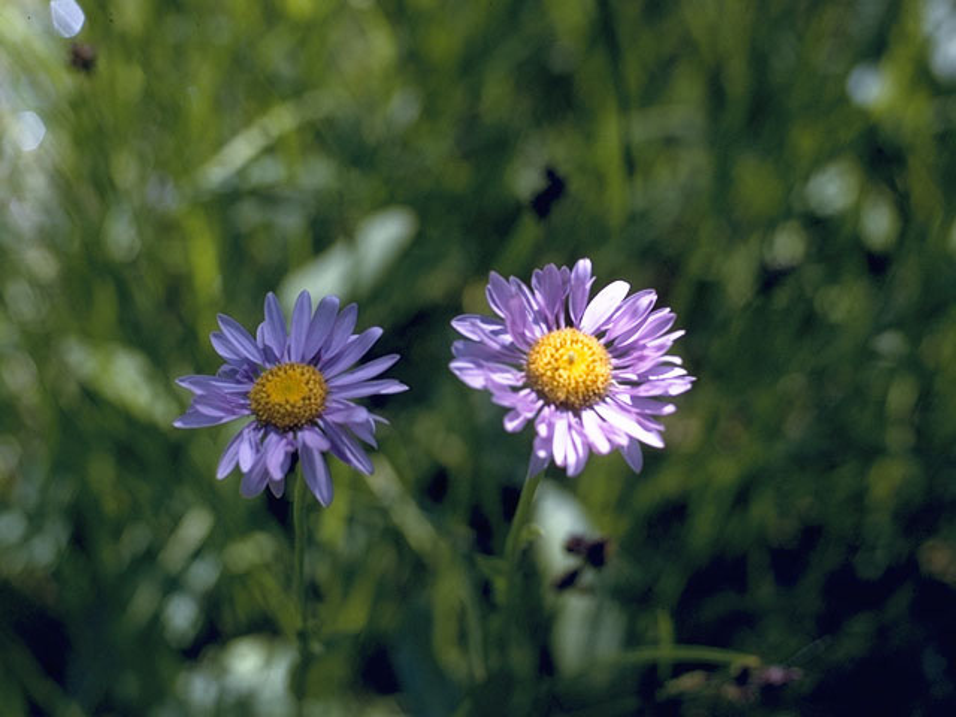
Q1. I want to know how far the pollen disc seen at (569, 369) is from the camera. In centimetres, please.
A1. about 24.3 centimetres

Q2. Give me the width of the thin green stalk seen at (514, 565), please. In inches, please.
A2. about 0.1 inches

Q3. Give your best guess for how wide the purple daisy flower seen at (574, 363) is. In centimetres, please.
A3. about 3.9 centimetres

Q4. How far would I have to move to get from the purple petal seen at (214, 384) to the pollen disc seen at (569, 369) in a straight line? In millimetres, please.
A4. about 59 millimetres

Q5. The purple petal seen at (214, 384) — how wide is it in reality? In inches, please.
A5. about 0.1 inches

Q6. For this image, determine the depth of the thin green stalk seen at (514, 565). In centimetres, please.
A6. about 25.3 centimetres

